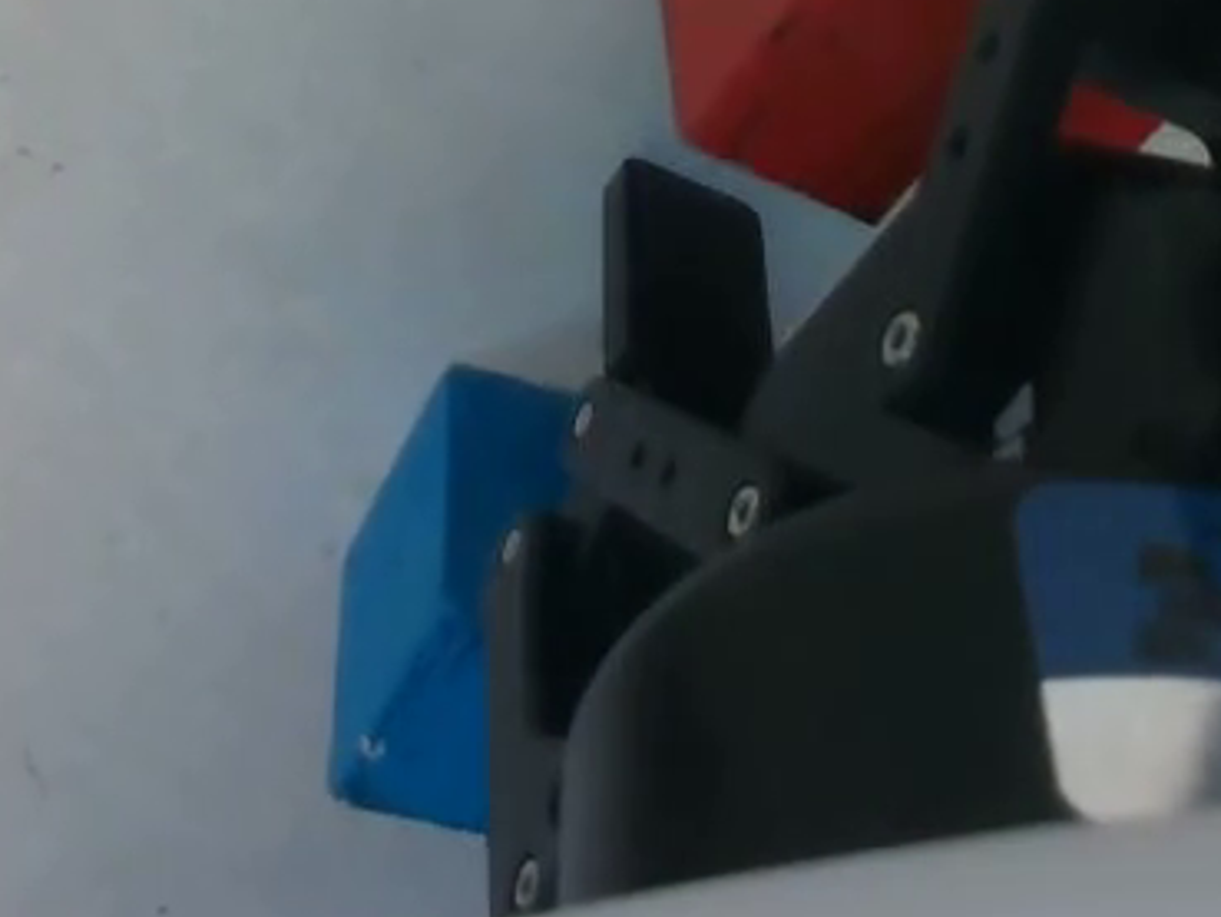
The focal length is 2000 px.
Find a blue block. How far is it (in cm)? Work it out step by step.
Position in the image: (481, 465)
Edges: (386, 813), (490, 375)
Apparent size = √((490 - 386)² + (813 - 375)²) = 450 px
Physical size ≈ 6.7 cm
Depth = focal length · physical size / apparent size = 2000 · 6.7 / 450 = 29.8 cm
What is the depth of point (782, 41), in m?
0.22
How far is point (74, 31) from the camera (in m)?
0.27
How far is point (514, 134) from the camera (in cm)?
28.8
